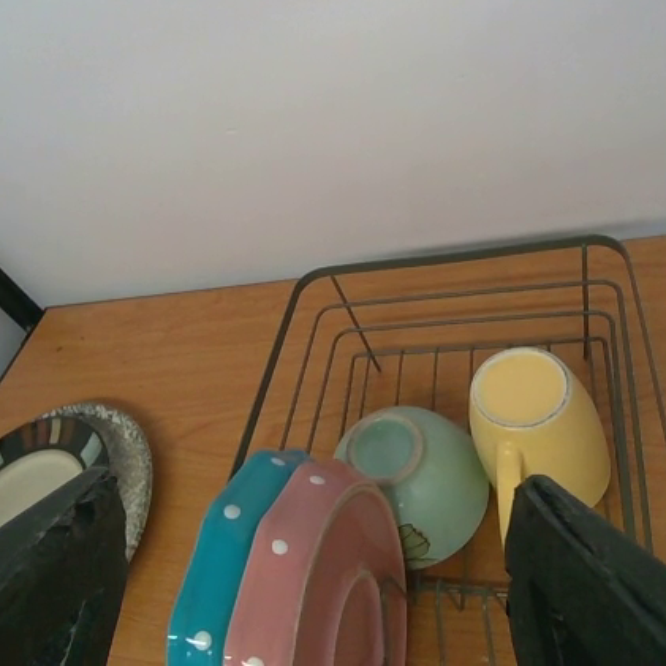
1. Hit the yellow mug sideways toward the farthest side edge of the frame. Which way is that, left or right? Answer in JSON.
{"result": "left"}
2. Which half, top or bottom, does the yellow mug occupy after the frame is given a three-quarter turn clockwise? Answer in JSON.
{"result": "top"}
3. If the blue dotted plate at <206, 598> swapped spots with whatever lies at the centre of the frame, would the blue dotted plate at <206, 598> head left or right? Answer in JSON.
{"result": "right"}
